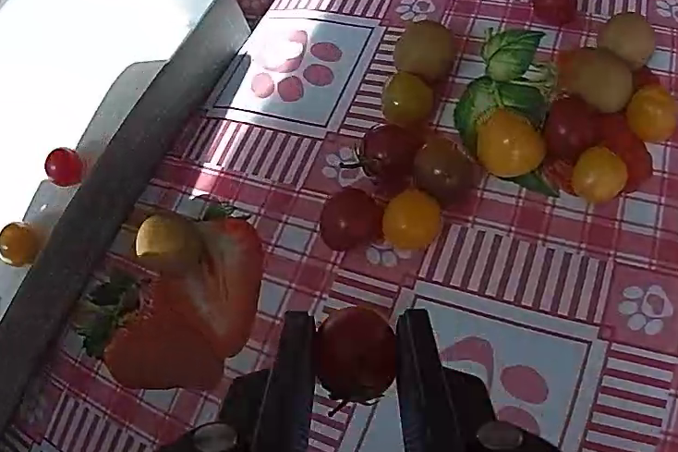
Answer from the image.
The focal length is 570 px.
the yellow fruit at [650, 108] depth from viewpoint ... 0.191 m.
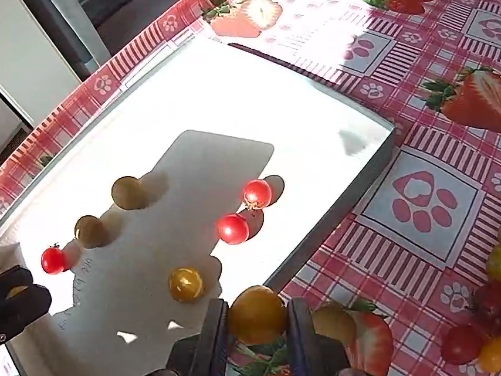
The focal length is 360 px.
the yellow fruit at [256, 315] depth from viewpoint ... 0.120 m.
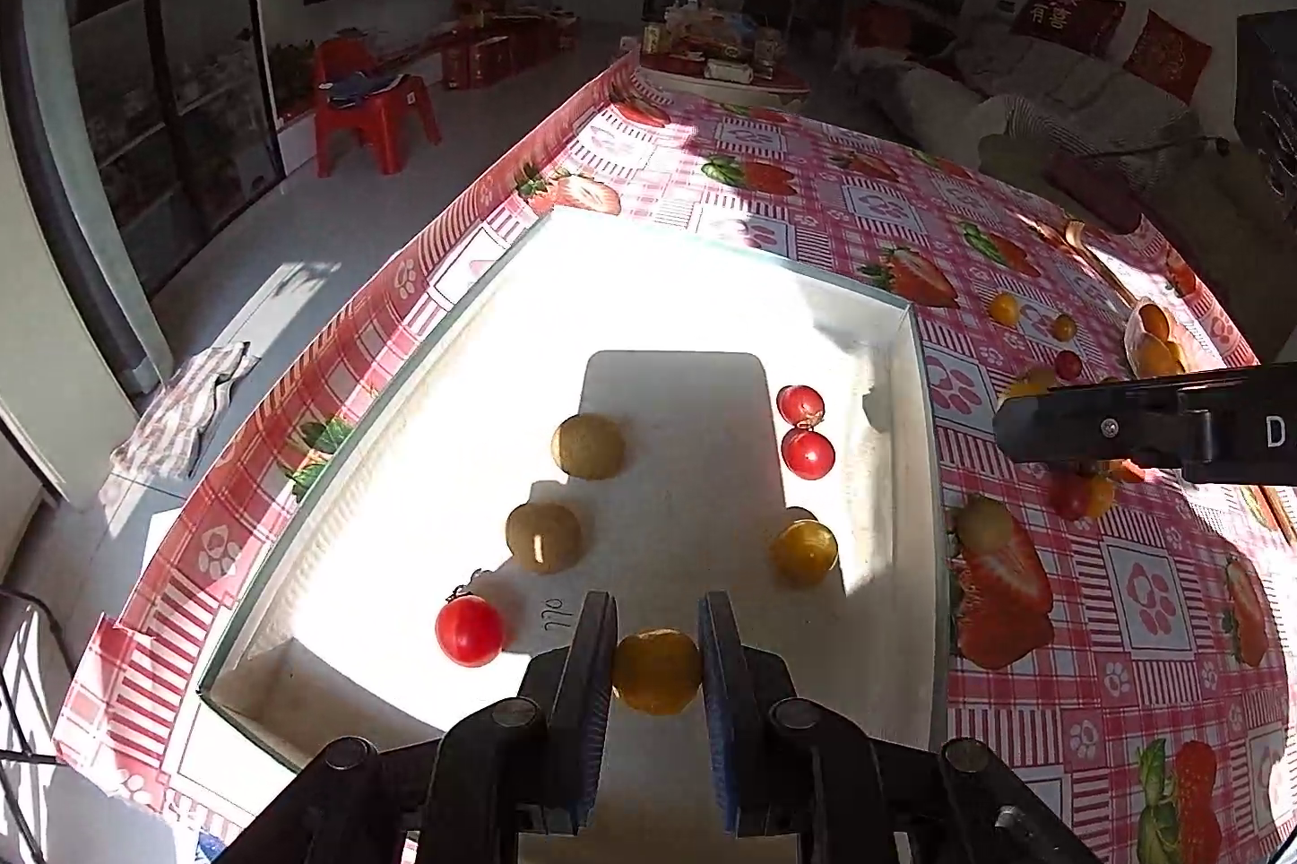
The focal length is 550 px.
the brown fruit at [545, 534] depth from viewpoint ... 0.172 m.
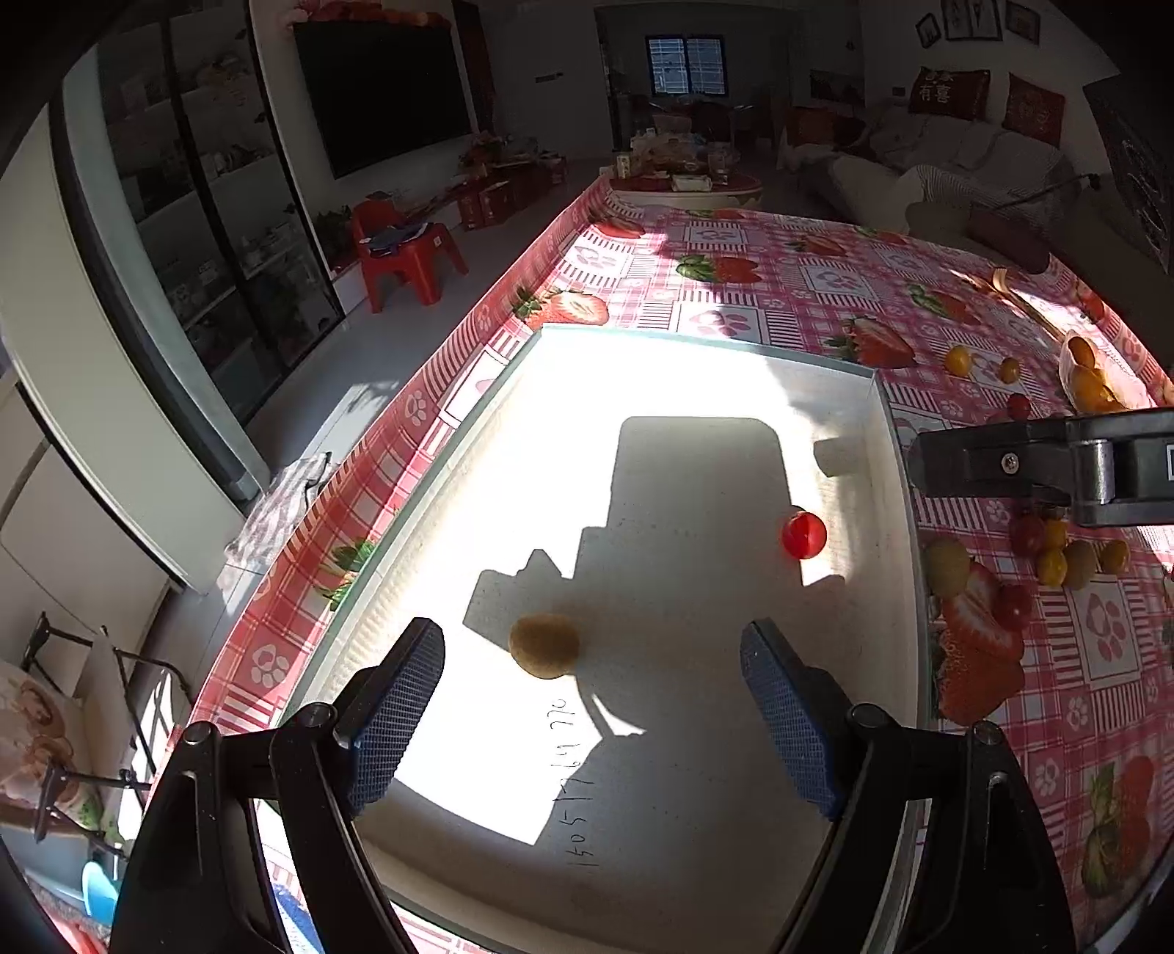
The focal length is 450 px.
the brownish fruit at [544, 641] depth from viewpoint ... 0.149 m.
